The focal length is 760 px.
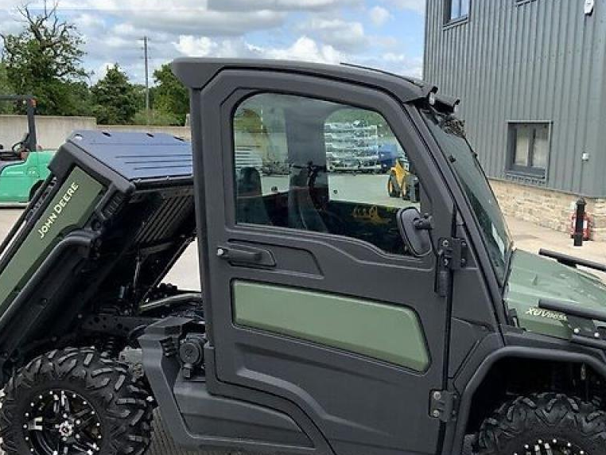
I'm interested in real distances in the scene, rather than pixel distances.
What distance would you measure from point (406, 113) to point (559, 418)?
4.61ft

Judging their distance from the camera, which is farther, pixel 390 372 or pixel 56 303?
pixel 56 303

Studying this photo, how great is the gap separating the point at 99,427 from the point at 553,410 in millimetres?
2091

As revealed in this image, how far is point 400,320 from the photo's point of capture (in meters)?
3.09

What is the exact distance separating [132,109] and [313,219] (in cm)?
5933

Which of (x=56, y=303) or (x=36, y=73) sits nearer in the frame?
(x=56, y=303)

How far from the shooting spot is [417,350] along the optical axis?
3100 millimetres

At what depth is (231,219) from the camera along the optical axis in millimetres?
3301

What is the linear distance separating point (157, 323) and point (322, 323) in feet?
3.61

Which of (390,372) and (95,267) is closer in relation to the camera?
(390,372)

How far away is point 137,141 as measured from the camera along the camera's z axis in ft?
13.8

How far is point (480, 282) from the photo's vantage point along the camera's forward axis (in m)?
3.00

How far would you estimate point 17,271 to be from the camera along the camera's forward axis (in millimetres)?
3778

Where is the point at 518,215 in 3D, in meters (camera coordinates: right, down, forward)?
(4.57, -0.27, 15.81)

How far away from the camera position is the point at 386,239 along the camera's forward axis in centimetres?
310

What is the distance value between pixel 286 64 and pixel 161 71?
67.6 m

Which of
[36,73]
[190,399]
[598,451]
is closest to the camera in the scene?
[598,451]

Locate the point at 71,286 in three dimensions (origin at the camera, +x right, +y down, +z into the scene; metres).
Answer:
(-1.14, 0.30, 3.88)

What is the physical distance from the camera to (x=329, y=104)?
3.19 meters

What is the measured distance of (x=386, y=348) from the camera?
10.3ft

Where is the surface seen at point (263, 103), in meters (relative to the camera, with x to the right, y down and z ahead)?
(-0.16, -0.52, 3.25)

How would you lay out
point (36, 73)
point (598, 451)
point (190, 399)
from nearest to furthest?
point (598, 451), point (190, 399), point (36, 73)

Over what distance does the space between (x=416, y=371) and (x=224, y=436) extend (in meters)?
0.97
